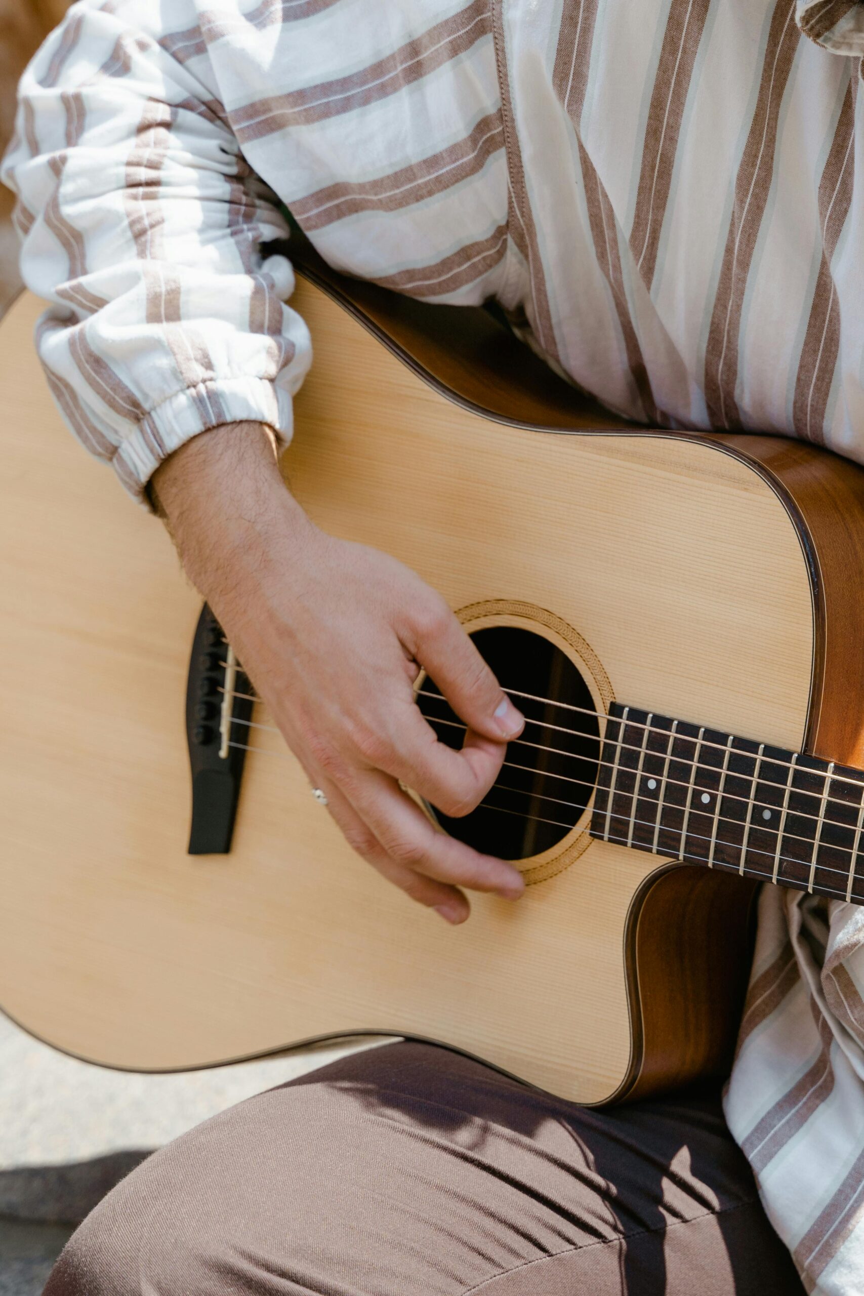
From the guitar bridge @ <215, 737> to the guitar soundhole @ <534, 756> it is 172 mm.
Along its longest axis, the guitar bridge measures 132 mm.
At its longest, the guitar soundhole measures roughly 108 mm.
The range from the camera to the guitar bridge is 675 mm.
